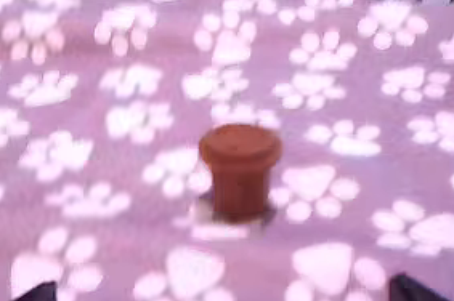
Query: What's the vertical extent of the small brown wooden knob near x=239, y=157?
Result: approximately 1.2 inches
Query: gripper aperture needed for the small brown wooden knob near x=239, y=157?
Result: approximately 0.9 inches
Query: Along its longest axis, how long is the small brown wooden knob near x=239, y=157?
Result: approximately 1.4 inches
